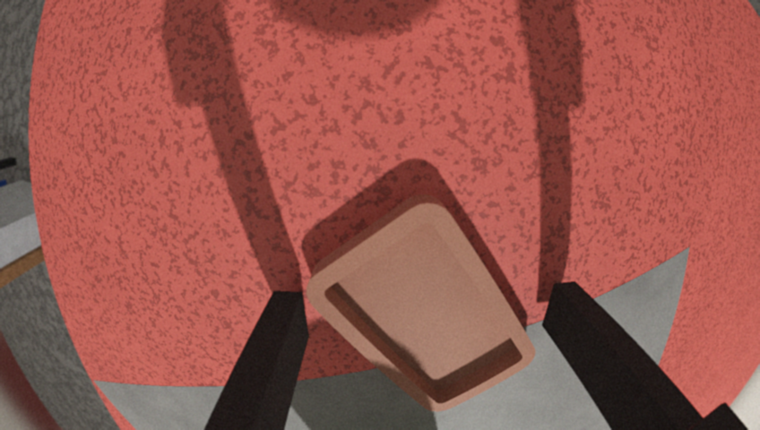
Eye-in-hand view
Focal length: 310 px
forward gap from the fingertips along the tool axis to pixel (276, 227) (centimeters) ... 0.8
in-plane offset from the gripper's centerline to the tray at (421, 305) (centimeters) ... 0.5 to the left / 0.1 up
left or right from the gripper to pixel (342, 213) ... left
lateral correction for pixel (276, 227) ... left
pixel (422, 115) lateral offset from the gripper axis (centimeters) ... 0.7 to the left
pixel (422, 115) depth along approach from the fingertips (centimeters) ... 0.8
